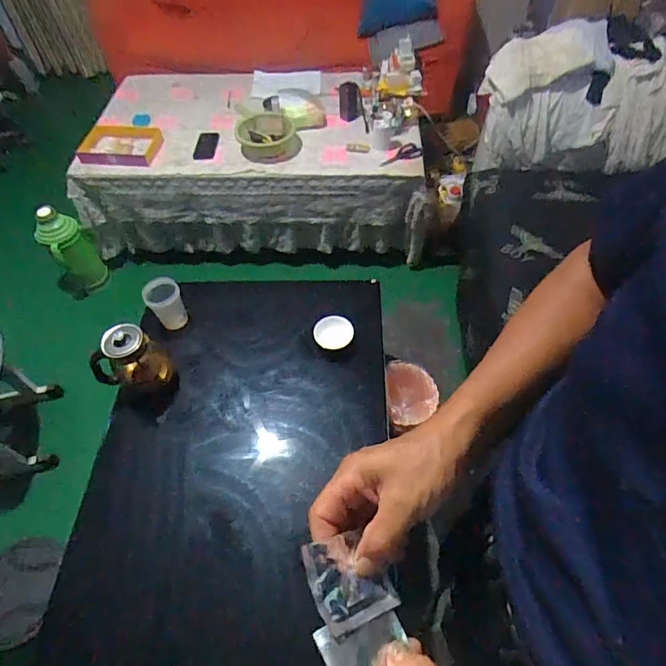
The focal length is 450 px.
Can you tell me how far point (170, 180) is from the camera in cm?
182.8

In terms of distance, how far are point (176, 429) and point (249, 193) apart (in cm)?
103.3

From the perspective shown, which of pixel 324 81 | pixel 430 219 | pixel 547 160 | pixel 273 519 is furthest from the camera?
pixel 324 81

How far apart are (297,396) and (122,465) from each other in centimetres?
43.7

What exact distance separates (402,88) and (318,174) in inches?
26.23

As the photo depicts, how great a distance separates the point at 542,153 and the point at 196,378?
1411mm

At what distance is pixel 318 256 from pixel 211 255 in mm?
495

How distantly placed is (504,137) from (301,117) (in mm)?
814

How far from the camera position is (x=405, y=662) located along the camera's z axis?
0.284 meters

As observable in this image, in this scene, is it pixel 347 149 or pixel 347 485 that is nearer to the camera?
pixel 347 485

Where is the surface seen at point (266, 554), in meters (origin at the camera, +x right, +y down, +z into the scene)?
(-0.148, 0.490, 0.987)

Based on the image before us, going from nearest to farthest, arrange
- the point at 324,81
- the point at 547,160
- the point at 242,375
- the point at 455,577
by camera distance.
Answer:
1. the point at 455,577
2. the point at 242,375
3. the point at 547,160
4. the point at 324,81

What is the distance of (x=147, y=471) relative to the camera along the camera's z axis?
1031 mm

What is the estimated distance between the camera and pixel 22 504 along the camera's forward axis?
162.7 cm

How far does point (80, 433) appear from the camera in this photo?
1.784m

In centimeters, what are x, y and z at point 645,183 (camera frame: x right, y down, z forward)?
(112.7, -53.9, 160.8)

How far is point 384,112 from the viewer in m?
1.764

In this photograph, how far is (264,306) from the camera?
4.485 feet

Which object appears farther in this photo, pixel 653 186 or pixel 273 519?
pixel 653 186

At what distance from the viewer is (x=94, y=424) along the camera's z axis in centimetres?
183.6

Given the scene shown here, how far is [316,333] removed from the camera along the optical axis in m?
1.243

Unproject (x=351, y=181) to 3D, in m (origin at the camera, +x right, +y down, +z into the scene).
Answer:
(0.073, -0.581, 1.711)

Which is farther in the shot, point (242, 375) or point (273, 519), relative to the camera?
point (242, 375)
